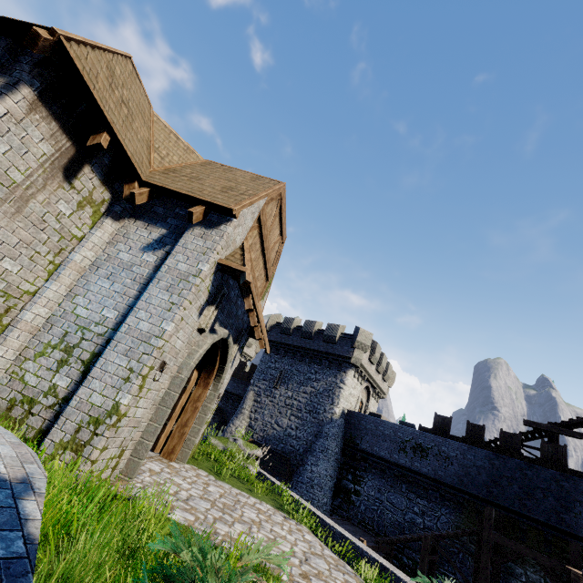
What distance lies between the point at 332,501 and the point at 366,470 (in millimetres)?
3657

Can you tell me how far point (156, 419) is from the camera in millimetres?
6426

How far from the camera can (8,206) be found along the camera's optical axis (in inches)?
203

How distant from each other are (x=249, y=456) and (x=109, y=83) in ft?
49.9

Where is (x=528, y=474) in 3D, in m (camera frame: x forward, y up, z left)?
(16.33, -10.23, -13.29)

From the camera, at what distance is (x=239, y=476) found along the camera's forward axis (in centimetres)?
1119

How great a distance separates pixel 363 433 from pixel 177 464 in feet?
58.8

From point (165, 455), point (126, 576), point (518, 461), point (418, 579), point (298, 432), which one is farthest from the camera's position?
point (298, 432)

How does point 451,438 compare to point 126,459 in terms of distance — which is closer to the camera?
point 126,459

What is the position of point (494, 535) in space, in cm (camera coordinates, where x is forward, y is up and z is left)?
(1373, -1147, -954)

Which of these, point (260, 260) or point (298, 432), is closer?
point (260, 260)

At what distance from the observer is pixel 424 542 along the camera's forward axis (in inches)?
598

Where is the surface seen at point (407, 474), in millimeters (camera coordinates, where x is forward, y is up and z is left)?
(19812, -12414, -7894)

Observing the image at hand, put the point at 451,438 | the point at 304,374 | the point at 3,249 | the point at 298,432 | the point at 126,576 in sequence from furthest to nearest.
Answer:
the point at 304,374
the point at 298,432
the point at 451,438
the point at 3,249
the point at 126,576

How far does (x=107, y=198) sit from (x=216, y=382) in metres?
6.38

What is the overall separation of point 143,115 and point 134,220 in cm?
335

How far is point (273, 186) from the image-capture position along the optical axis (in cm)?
921

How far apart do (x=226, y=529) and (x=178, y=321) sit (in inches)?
166

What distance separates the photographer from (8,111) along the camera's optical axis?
4719 millimetres

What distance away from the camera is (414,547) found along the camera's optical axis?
1788 centimetres

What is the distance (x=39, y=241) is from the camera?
587 centimetres

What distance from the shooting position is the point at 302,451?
23203 millimetres
